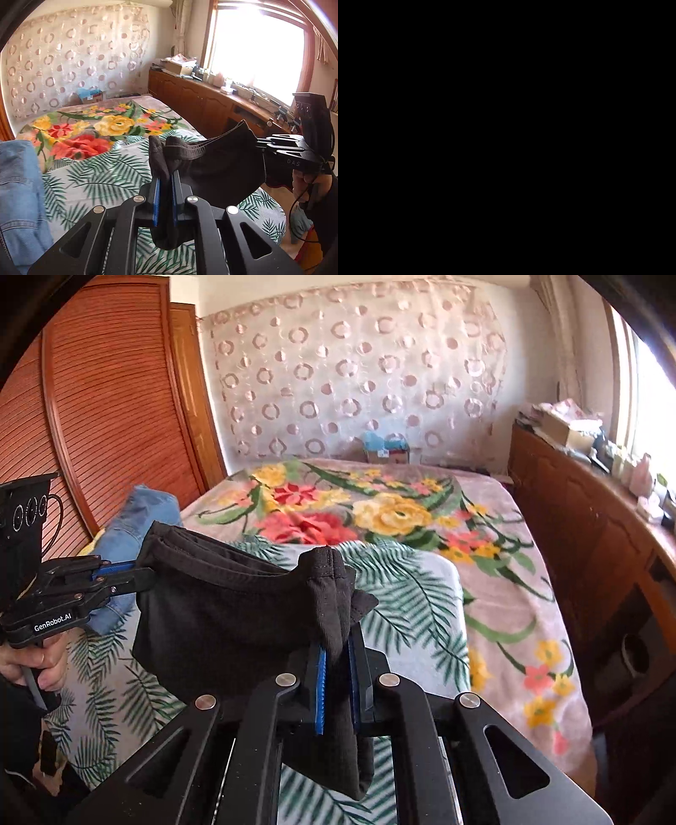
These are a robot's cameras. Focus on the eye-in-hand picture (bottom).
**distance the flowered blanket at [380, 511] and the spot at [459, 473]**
1.9 feet

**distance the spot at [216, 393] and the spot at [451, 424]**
6.2 feet

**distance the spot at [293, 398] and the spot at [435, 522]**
5.0 feet

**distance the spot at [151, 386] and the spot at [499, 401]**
7.0 feet

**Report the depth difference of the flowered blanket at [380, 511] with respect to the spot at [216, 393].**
-2.4 feet

